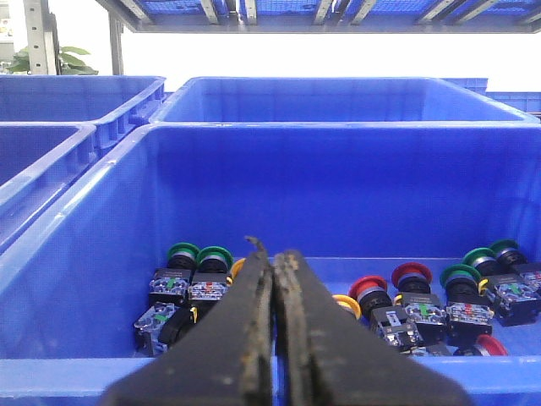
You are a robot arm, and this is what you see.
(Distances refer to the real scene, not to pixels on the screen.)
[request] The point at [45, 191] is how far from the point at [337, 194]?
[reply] Taking depth into account, the point at [337, 194] and the point at [45, 191] are 27.5 centimetres apart.
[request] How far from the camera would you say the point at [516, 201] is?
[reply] The range from the camera to the point at [516, 201] is 45.3 centimetres.
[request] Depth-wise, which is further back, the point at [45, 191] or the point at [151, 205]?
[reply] Of the point at [45, 191] and the point at [151, 205], the camera is farther from the point at [151, 205].
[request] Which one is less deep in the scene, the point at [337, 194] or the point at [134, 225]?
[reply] When the point at [337, 194] and the point at [134, 225] are compared by distance to the camera, the closer is the point at [134, 225].
